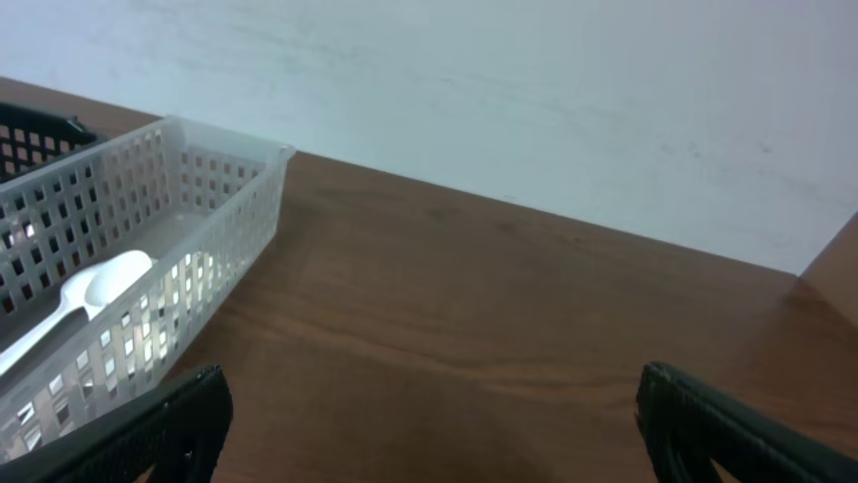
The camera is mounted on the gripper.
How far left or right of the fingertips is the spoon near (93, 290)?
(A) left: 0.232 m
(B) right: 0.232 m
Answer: (A) left: 0.232 m
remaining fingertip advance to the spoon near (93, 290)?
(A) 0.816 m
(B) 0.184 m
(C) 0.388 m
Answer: (B) 0.184 m
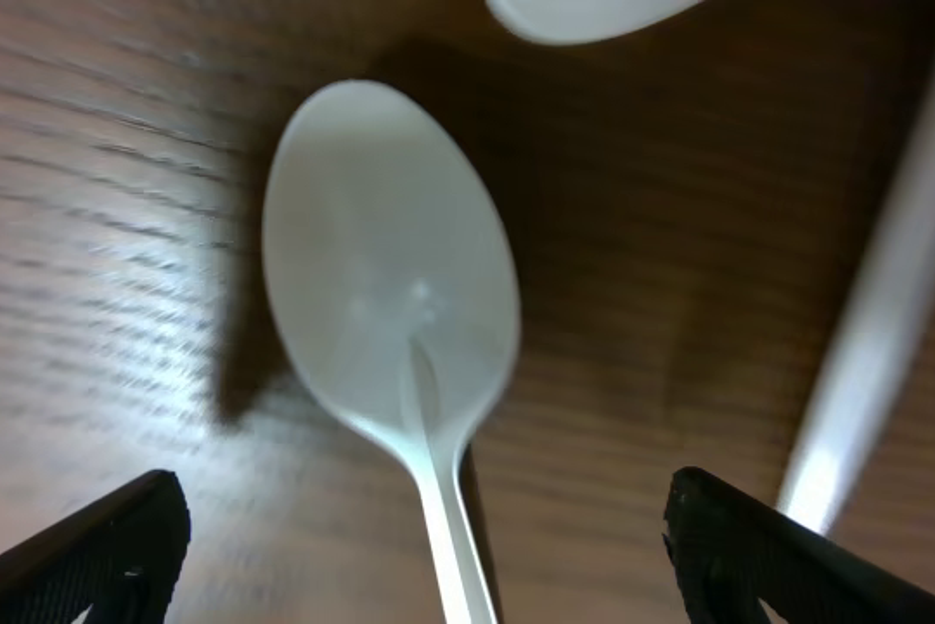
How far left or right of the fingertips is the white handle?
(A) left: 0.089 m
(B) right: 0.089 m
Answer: (B) right: 0.089 m
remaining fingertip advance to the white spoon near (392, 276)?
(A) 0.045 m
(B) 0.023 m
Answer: (B) 0.023 m
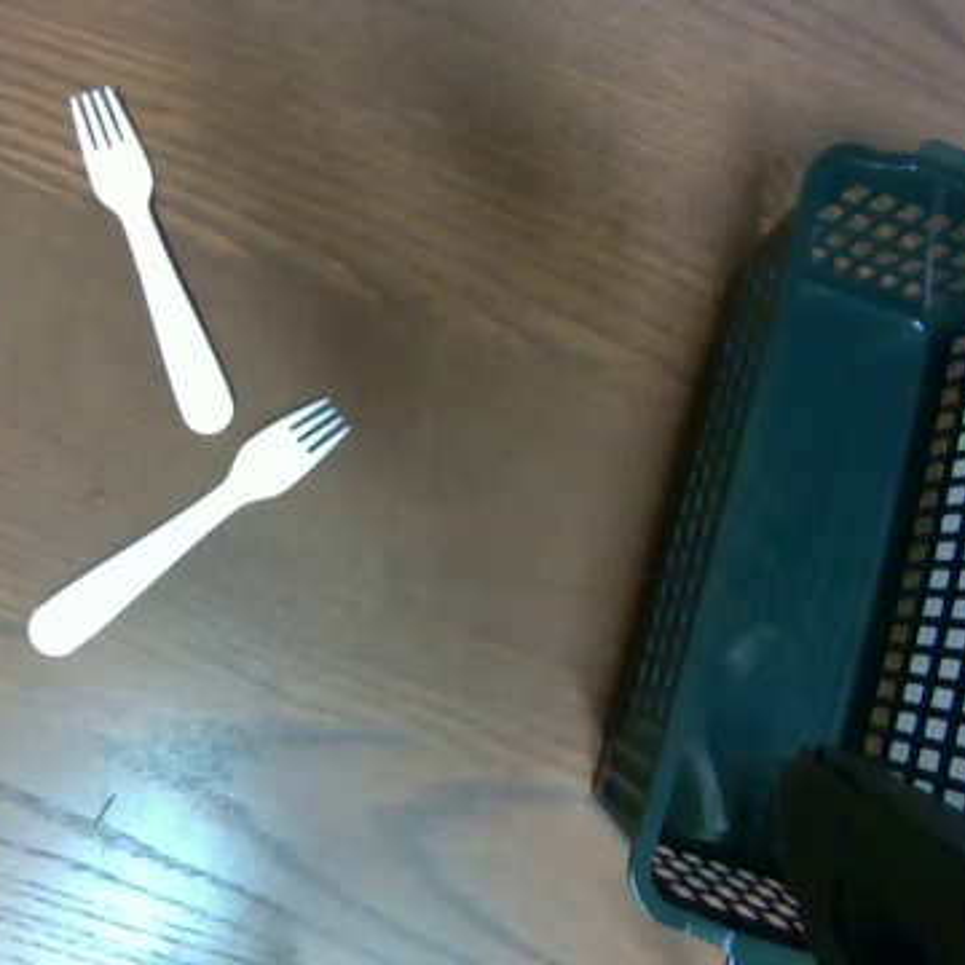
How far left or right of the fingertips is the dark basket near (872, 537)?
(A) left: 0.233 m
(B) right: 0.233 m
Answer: (B) right: 0.233 m
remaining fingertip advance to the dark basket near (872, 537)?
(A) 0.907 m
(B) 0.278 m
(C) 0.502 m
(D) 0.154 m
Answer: (B) 0.278 m
